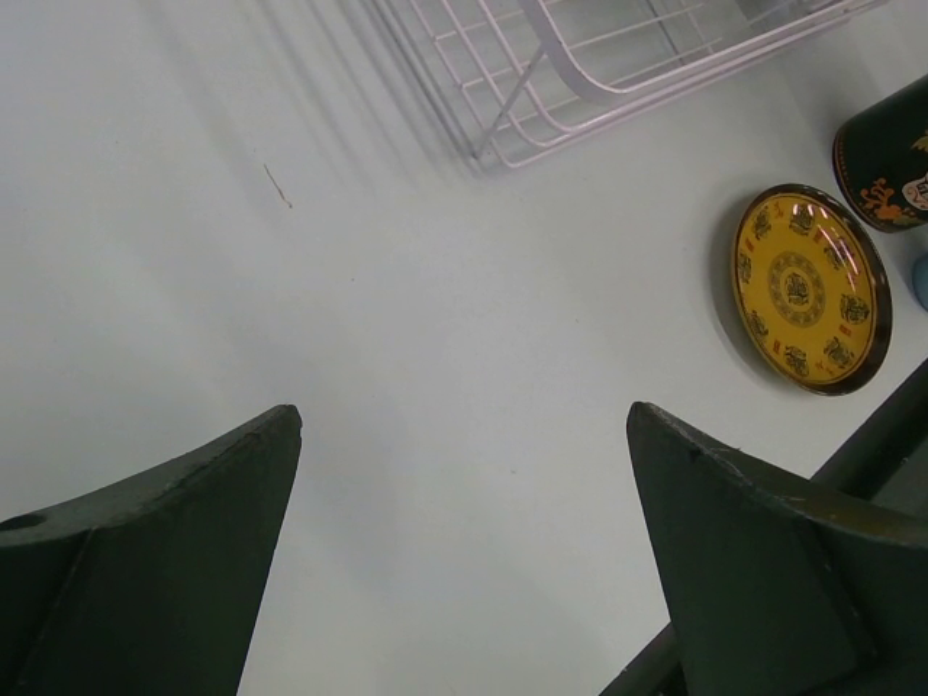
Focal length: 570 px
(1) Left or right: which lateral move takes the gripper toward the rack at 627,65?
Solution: Right.
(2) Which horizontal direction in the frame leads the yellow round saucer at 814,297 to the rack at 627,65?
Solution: Left.
